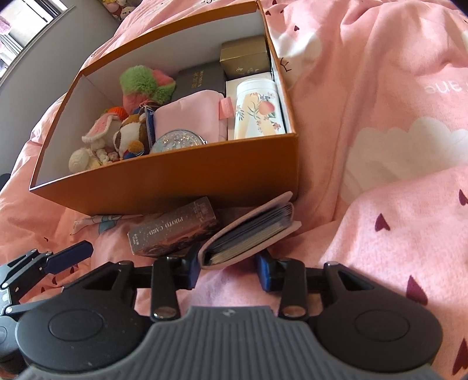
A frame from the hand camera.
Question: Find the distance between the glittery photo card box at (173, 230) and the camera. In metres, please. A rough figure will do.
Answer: 0.19

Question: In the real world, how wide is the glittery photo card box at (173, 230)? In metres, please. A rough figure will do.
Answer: 0.04

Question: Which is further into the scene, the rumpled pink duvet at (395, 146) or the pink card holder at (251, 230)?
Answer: rumpled pink duvet

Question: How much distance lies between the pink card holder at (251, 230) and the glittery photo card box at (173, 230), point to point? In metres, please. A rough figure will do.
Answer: 0.09

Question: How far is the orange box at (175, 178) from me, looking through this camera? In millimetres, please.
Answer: 160

